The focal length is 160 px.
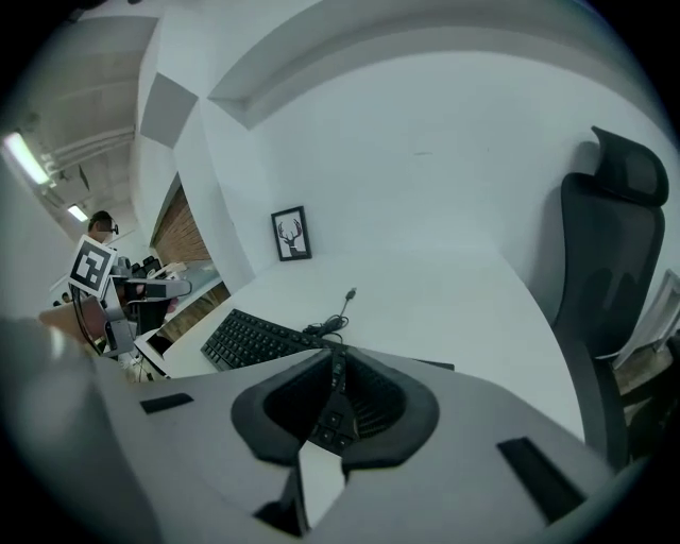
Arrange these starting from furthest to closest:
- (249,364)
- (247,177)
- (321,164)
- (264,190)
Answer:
(264,190), (247,177), (321,164), (249,364)

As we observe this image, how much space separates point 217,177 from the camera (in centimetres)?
41.8

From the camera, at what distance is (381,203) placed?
442mm

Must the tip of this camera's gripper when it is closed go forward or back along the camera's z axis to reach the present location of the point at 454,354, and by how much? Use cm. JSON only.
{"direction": "forward", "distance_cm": 7.2}

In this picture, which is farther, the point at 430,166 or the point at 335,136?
the point at 335,136

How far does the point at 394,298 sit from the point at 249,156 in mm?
706

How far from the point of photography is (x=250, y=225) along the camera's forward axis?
0.549m

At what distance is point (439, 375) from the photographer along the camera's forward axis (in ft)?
0.196

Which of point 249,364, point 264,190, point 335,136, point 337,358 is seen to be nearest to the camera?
point 337,358

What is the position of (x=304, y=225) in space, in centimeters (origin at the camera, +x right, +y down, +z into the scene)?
(-12.7, -15.4, 57.5)

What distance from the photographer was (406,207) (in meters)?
0.418

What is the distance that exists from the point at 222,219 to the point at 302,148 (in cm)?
38.2

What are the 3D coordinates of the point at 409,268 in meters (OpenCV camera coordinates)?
(0.182, 0.002, 0.393)

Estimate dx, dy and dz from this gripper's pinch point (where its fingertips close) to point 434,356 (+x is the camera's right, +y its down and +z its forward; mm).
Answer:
(139, 71, 80)

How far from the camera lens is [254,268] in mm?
573

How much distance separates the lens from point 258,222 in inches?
22.81

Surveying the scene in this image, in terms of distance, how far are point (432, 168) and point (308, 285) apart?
45.5cm

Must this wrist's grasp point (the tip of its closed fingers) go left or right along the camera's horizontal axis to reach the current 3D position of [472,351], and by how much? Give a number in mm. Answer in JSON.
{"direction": "right", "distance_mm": 194}

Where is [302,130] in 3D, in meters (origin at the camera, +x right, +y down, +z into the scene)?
(-0.118, -0.442, 0.416)

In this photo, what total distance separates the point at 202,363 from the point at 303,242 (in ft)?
1.587

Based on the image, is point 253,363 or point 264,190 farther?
point 264,190

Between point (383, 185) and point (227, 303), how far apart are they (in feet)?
1.930

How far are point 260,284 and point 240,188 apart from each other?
1.174 ft

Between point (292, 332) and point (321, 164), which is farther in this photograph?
point (321, 164)

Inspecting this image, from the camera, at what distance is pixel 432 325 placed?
23.1cm

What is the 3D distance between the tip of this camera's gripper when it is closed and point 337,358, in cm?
9.9

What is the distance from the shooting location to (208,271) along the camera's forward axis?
3.002ft
